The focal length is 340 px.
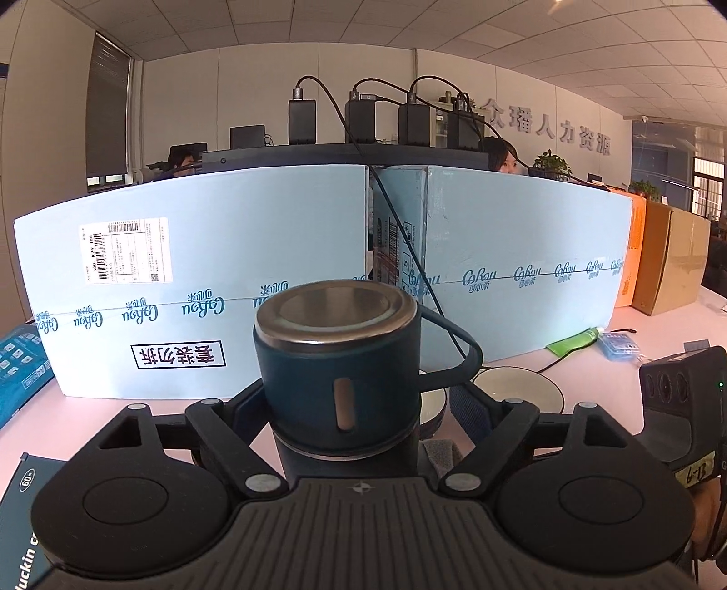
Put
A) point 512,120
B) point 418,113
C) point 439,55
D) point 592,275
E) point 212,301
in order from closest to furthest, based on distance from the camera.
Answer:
1. point 212,301
2. point 418,113
3. point 592,275
4. point 439,55
5. point 512,120

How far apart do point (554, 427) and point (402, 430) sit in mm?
50

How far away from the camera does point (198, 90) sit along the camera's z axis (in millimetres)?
2974

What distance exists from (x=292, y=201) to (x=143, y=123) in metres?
4.139

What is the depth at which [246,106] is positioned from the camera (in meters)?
3.176

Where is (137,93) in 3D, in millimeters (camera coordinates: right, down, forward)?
(-2602, -2437, 2703)

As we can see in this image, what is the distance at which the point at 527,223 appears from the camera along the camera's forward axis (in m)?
0.401

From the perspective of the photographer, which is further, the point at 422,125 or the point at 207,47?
the point at 207,47

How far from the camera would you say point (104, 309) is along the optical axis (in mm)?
322

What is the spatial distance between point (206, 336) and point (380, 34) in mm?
3905

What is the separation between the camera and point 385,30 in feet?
8.967

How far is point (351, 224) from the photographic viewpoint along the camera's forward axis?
1.115 feet

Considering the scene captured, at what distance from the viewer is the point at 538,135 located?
3.795 meters

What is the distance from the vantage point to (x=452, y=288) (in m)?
0.402

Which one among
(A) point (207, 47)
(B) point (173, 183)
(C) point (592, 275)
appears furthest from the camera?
(A) point (207, 47)

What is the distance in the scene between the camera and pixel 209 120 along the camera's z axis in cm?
313.7

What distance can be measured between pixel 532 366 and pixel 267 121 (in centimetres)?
376.9

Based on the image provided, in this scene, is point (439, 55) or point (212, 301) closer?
point (212, 301)

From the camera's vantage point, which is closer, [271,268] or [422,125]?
[271,268]

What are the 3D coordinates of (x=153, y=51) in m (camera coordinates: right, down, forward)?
(-2.343, -2.836, 2.451)

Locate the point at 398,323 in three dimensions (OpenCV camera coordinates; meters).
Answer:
(0.010, 0.005, 0.095)

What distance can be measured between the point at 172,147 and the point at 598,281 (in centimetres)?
383.2

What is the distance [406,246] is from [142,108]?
13.904 ft
